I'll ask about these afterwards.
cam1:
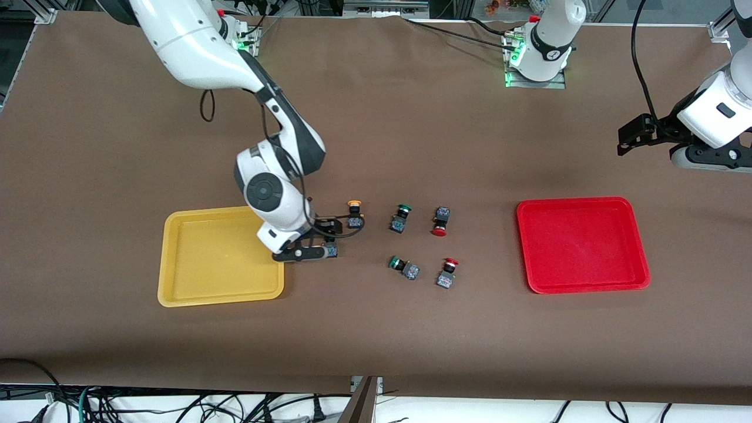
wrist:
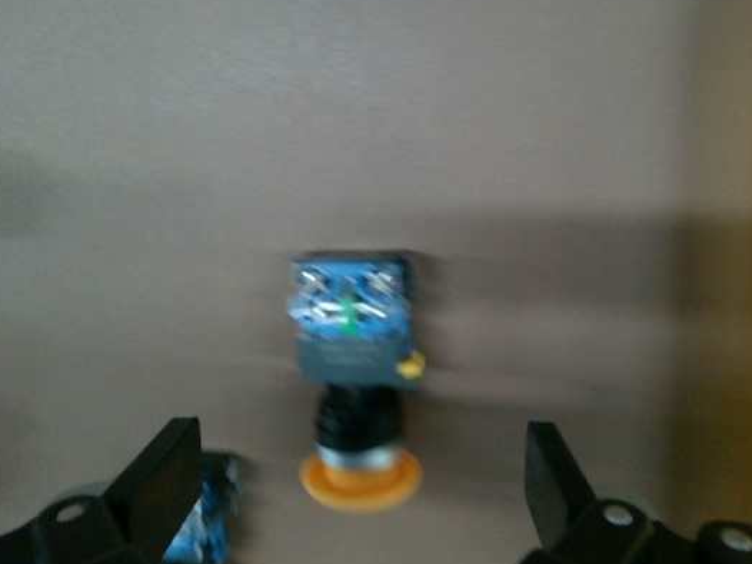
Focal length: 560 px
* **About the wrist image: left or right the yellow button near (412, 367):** right
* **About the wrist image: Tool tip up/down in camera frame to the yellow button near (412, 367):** up
